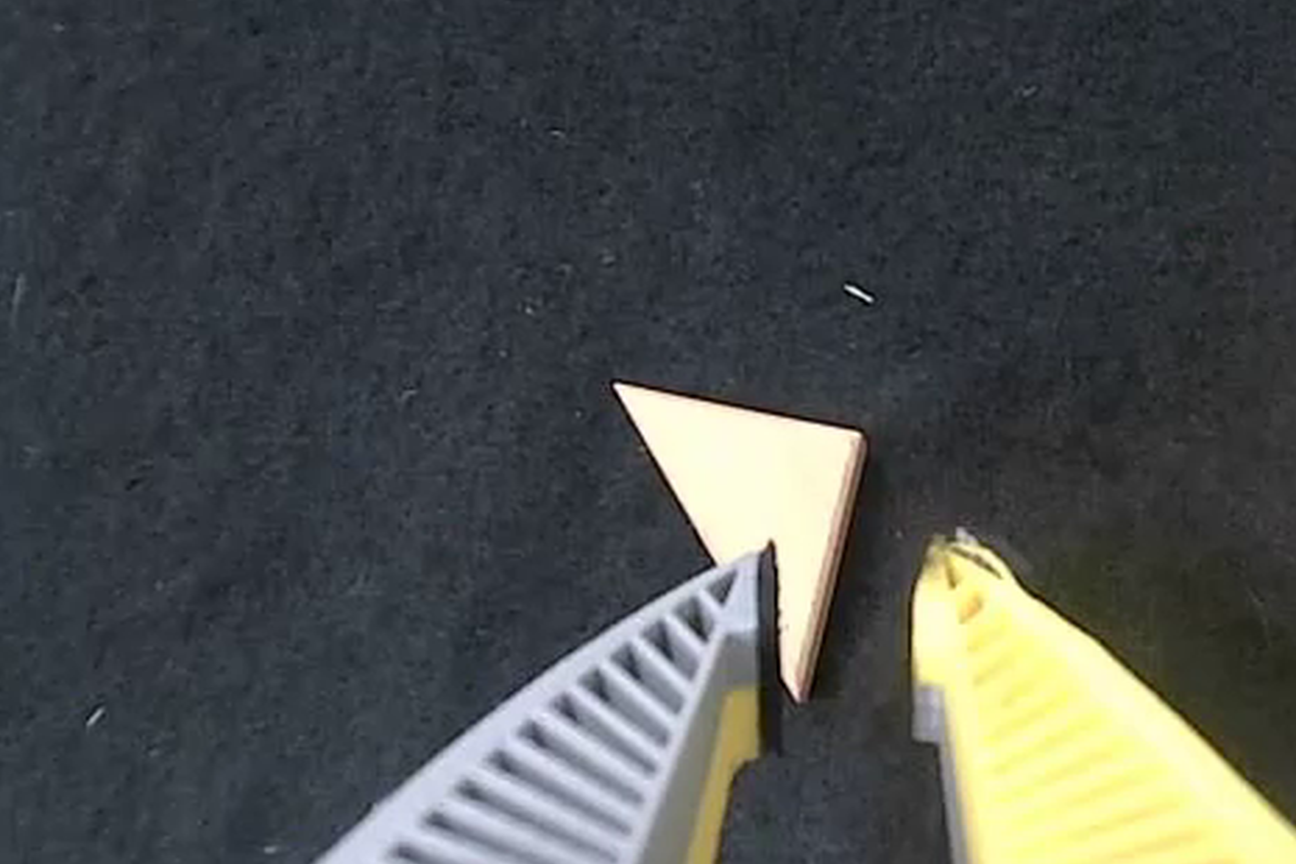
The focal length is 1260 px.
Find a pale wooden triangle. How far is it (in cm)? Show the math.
Location: (753, 486)
Endpoints: (704, 544), (866, 450)
Span in the image = √((866 − 704)² + (544 − 450)²) = 187 px
Real span ≈ 2.4 cm
Depth = focal length × real span ÷ span in the image = 1260 × 2.4 ÷ 187 = 16.2 cm
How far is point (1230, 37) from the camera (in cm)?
18.3
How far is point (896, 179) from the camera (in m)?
0.183
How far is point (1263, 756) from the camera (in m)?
0.148
